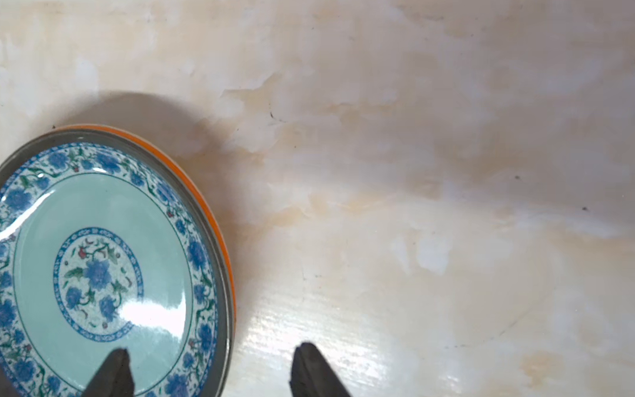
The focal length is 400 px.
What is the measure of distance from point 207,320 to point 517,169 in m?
0.142

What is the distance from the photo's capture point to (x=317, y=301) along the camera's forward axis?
7.81 inches

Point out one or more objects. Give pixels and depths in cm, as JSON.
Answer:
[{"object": "blue-flowered plate", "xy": [96, 271], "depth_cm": 18.8}, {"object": "orange plate", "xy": [220, 239], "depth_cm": 17.5}]

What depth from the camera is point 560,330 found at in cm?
19.5

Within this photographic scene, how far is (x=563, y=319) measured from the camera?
0.194 meters

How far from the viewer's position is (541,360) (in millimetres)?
197

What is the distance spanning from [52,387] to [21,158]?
0.377 feet

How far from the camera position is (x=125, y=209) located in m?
0.183

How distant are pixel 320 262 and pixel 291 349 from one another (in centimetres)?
4.3

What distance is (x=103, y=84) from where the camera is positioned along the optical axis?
0.187 m

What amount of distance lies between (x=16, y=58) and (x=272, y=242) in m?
0.175

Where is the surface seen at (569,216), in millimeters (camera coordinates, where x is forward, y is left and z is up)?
(188, -94, -5)

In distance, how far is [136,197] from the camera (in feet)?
0.594

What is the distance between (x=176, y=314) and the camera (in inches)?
7.37

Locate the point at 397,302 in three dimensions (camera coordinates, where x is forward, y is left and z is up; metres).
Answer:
(0.196, -0.032, -0.041)
